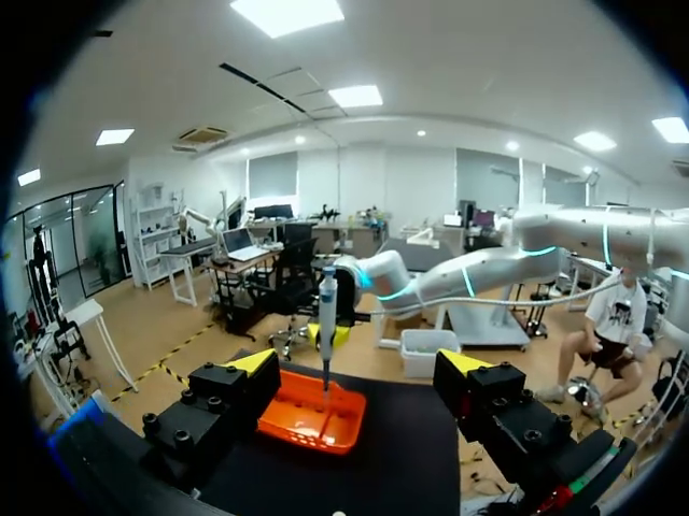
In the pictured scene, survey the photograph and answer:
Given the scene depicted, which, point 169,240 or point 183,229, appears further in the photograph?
point 169,240

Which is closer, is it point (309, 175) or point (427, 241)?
point (427, 241)

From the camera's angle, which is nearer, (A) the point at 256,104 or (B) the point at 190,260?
(A) the point at 256,104

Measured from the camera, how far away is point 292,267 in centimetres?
185.0

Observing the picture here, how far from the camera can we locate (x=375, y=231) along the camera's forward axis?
3662mm

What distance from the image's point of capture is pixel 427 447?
1.194 ft

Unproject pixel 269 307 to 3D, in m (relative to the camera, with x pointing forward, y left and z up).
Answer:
(1.664, 0.661, -0.302)

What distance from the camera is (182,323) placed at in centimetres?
208.4

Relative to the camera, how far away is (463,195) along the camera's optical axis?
4.478m

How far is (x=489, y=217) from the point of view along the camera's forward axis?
4216 millimetres

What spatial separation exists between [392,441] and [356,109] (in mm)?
3635

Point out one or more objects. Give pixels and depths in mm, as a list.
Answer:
- pipette (326, 313): 313 mm
- basket (307, 439): 343 mm

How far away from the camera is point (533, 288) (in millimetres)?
3059

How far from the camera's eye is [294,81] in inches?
70.21

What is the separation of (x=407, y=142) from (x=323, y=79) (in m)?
2.928

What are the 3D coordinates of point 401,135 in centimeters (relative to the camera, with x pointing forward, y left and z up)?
(383.5, -88.5, 258.6)

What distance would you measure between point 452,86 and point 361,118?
63.59 inches

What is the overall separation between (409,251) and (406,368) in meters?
1.075
